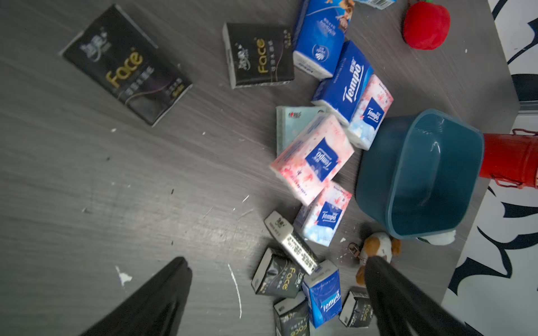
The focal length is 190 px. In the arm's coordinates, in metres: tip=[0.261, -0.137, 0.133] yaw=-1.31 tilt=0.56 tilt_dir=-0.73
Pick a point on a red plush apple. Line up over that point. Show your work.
Red plush apple: pixel (426, 23)
Where the gripper would land: (221, 195)
Gap right in the image ≈ 0.274 m
Gap up in the image ≈ 0.194 m
Image right, in the arm's axes = (cos(yaw), sin(yaw)) = (cos(-1.31), sin(-1.31)) = (0.258, -0.966)
Image up, in the arm's axes = (-sin(yaw), cos(yaw)) = (0.966, 0.258)
Move = gap right * image right + gap up * image up = 0.274 * (0.258, -0.966) + 0.194 * (0.966, 0.258) = (0.258, -0.215) m
New position = tip + move = (0.261, -0.137) + (0.258, -0.215) = (0.519, -0.352) m
Length of the move = sqrt(0.258^2 + (-0.215)^2) = 0.336 m
Lined up to begin with (within 0.02 m)? 0.336 >= 0.02, so no
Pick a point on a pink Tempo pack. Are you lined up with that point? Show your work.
Pink Tempo pack: pixel (312, 159)
Where the gripper would land: (221, 195)
Gap right in the image ≈ 0.070 m
Gap up in the image ≈ 0.039 m
Image right, in the arm's axes = (cos(yaw), sin(yaw)) = (cos(-1.31), sin(-1.31)) = (0.258, -0.966)
Image up, in the arm's axes = (-sin(yaw), cos(yaw)) = (0.966, 0.258)
Move = gap right * image right + gap up * image up = 0.070 * (0.258, -0.966) + 0.039 * (0.966, 0.258) = (0.056, -0.058) m
New position = tip + move = (0.261, -0.137) + (0.056, -0.058) = (0.317, -0.195) m
Length of the move = sqrt(0.056^2 + (-0.058)^2) = 0.081 m
Lined up (within 0.02 m)? 0.081 >= 0.02, so no
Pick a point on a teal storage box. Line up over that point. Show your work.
Teal storage box: pixel (419, 169)
Where the gripper would land: (221, 195)
Gap right in the image ≈ 0.361 m
Gap up in the image ≈ -0.008 m (measured parallel to the ground, though from here the point appears above the landing spot)
Image right, in the arm's axes = (cos(yaw), sin(yaw)) = (cos(-1.31), sin(-1.31)) = (0.258, -0.966)
Image up, in the arm's axes = (-sin(yaw), cos(yaw)) = (0.966, 0.258)
Move = gap right * image right + gap up * image up = 0.361 * (0.258, -0.966) + (-0.008) * (0.966, 0.258) = (0.085, -0.351) m
New position = tip + move = (0.261, -0.137) + (0.085, -0.351) = (0.346, -0.488) m
Length of the move = sqrt(0.085^2 + (-0.351)^2) = 0.361 m
Lined up to begin with (within 0.02 m)? 0.361 >= 0.02, so no
